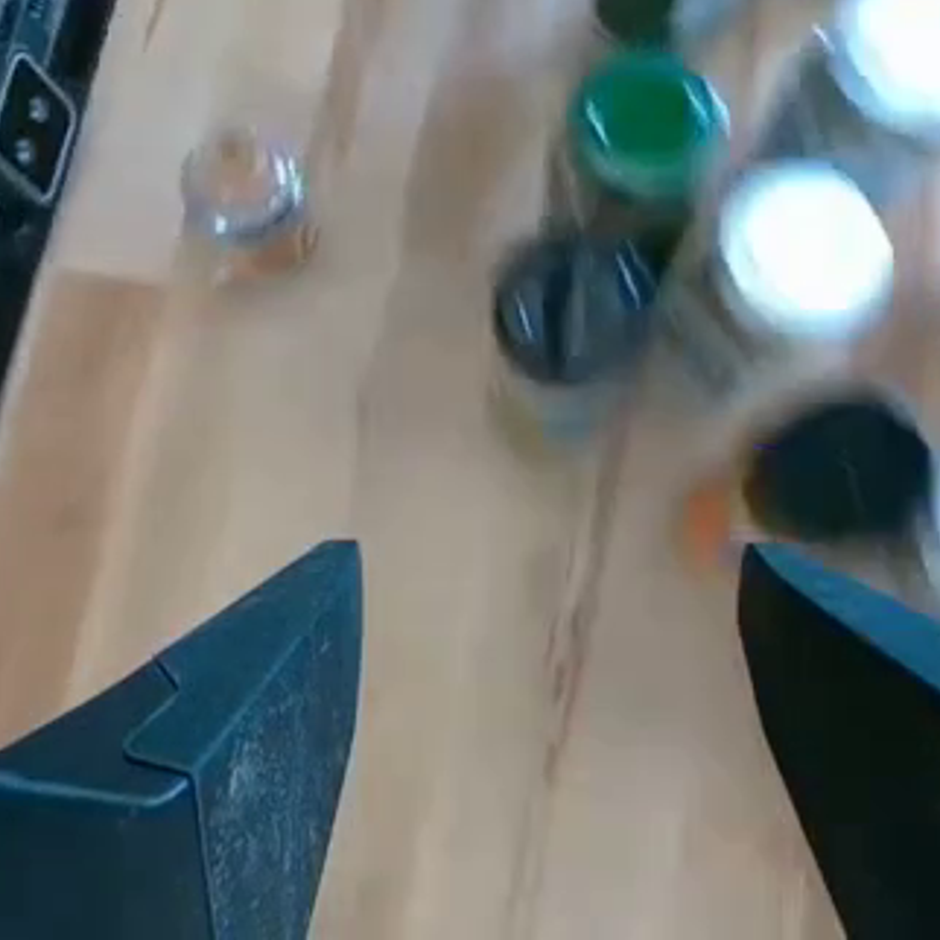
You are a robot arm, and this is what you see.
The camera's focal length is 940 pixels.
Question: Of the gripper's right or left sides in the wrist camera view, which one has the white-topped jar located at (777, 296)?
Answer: right

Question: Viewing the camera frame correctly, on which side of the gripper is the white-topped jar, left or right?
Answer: right

